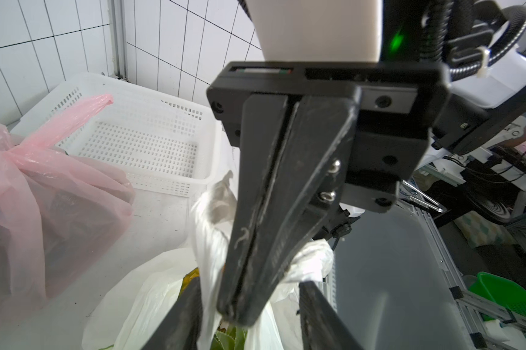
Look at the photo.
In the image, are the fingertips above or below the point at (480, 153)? below
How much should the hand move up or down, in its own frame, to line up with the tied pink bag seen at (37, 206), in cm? down 5.3 cm
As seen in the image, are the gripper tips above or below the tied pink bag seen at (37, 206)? below
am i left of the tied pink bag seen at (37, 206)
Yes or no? no
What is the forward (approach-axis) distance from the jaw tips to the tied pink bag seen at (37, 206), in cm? 12.6 cm
